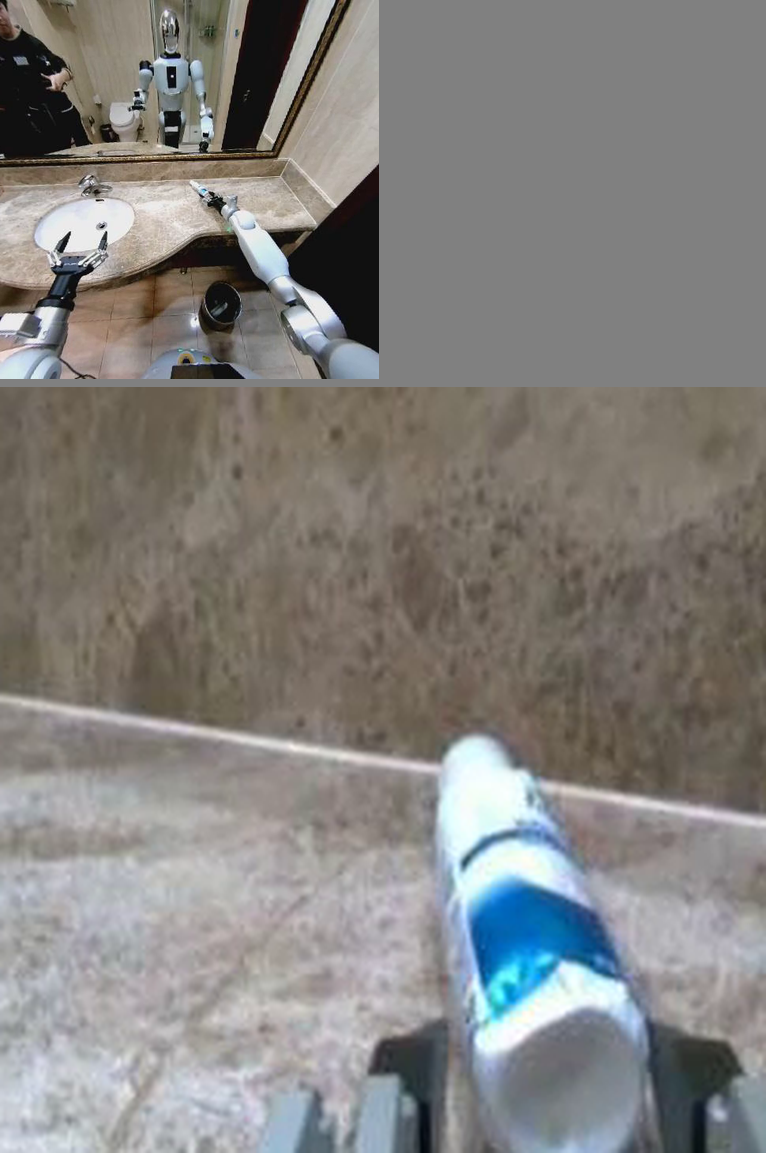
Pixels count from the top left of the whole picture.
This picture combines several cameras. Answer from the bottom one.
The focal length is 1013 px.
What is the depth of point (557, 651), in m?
0.35
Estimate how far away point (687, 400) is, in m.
0.32
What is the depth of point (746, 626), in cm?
32.8
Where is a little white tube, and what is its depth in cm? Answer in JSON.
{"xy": [523, 944], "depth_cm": 22.1}
